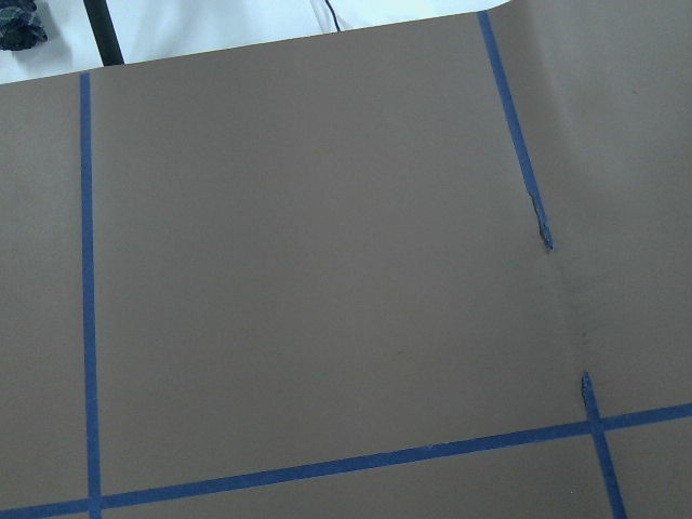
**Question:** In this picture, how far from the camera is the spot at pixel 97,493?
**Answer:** 39.8 centimetres

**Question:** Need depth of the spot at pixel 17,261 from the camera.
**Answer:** 45.0 centimetres

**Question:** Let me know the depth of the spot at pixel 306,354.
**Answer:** 42.1 centimetres

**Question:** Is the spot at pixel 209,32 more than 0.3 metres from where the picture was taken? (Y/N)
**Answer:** Y

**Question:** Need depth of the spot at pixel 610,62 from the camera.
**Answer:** 48.3 centimetres

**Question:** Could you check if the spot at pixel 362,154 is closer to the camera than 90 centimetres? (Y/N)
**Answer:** Y

